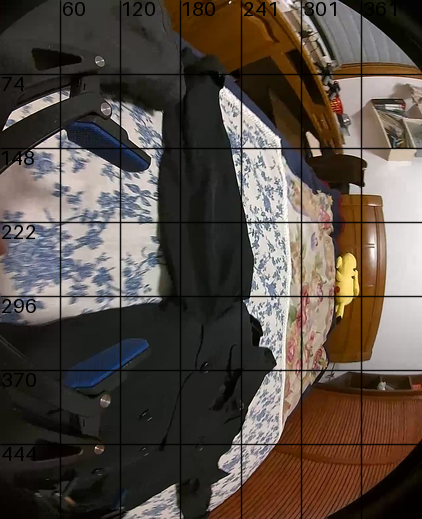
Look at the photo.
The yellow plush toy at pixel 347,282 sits 1.11 m from the camera.
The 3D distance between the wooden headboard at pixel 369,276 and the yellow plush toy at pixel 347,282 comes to 0.28 m.
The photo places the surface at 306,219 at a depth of 0.74 m.
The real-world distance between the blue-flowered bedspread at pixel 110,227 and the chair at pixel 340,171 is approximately 1.16 m.
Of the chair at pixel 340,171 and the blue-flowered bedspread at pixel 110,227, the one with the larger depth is the chair.
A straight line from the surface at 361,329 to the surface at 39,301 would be 1.83 m long.
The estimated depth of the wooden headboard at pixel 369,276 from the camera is 1.13 m.
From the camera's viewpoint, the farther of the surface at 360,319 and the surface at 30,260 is the surface at 360,319.
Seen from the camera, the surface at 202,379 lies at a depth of 0.26 m.
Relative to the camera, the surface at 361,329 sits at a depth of 1.15 m.
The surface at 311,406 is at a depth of 0.92 m.
